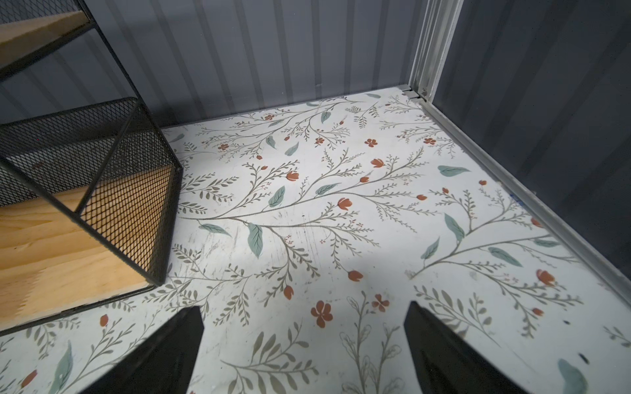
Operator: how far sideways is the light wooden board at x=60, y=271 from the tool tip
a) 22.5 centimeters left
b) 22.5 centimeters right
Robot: a)
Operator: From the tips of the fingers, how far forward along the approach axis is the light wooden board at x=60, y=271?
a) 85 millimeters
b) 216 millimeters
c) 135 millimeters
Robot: a)
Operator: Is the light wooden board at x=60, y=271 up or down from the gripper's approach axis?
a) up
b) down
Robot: b)
